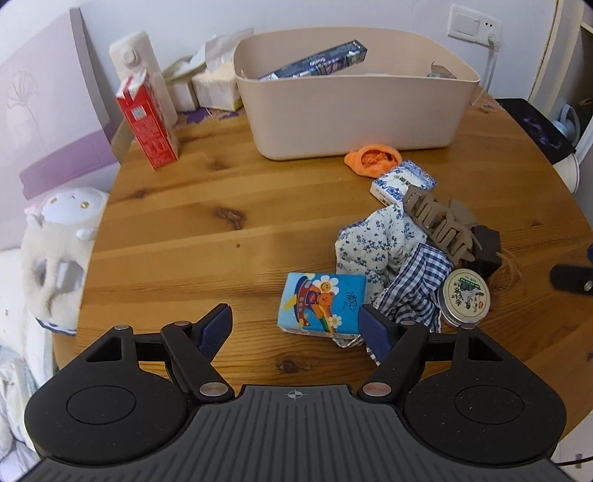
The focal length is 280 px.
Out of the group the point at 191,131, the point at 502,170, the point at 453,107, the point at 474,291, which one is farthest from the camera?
the point at 191,131

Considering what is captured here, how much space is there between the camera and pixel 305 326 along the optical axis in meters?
0.20

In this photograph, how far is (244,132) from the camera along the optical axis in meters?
0.36

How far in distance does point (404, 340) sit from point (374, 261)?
0.460ft

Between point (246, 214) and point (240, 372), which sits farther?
point (246, 214)

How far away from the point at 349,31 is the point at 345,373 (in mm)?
444

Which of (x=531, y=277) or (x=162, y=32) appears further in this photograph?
(x=162, y=32)

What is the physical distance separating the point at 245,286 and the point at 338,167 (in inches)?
6.78

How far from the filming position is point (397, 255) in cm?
22.2

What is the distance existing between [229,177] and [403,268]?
0.721 ft

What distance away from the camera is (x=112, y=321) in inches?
9.06

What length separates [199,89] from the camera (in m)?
0.38

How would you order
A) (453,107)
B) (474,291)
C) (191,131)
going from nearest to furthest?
(474,291) → (453,107) → (191,131)

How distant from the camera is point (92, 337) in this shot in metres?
0.22

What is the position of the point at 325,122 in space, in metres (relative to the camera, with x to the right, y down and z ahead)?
(0.031, -0.125, 0.263)

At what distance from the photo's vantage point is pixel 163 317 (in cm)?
23.3

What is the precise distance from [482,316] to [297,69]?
11.62 inches

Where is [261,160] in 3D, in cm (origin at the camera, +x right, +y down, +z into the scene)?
(-4.2, -10.3, 32.6)

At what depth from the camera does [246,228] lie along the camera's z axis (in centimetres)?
27.6

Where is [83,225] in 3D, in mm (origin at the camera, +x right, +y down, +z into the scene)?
(-368, -33, 378)

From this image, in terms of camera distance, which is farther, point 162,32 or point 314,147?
point 162,32

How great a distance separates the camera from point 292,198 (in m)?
0.29

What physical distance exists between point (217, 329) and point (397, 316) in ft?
0.45
